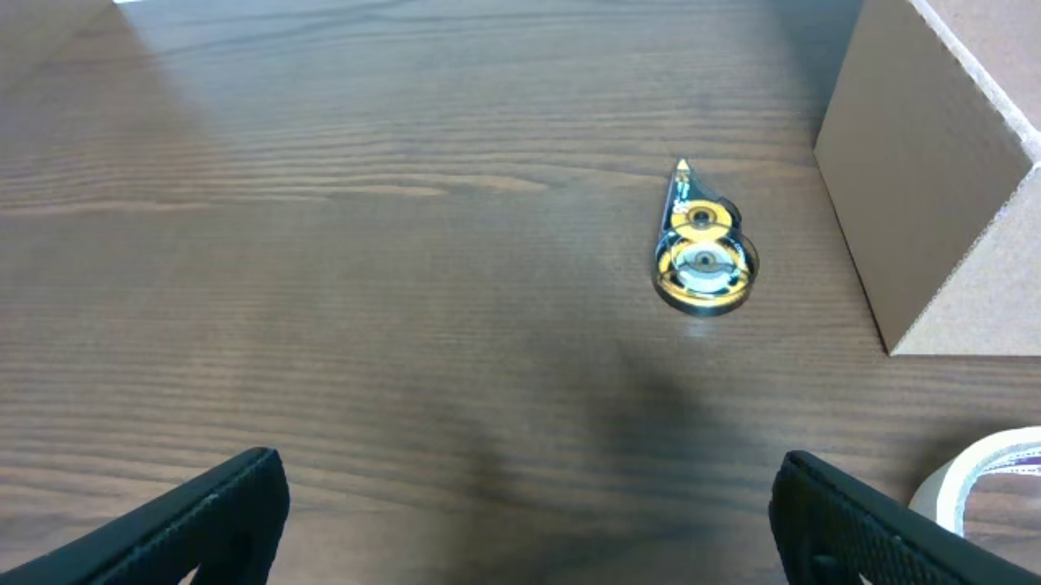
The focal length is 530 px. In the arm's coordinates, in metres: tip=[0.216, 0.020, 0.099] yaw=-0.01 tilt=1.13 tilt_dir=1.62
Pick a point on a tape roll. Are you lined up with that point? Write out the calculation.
Tape roll: pixel (1002, 454)
Where the gripper would land, going straight down: below the image
Offset right in the image ≈ 0.145 m
Offset up in the image ≈ 0.031 m
Image right, in the arm's axes = (cos(yaw), sin(yaw)) = (cos(-0.01), sin(-0.01)) = (1.000, -0.010)
Image up, in the arm's axes = (-sin(yaw), cos(yaw)) = (0.010, 1.000)
Move = offset right × image right + offset up × image up = 0.145 × (1.000, -0.010) + 0.031 × (0.010, 1.000) = (0.145, 0.030) m
New position = tip + move = (0.216, 0.020) + (0.145, 0.030) = (0.361, 0.050) m
Distance to move = √(0.145² + 0.030²) = 0.148 m
Lined up (within 0.02 m)? 0.148 ≥ 0.02, so no
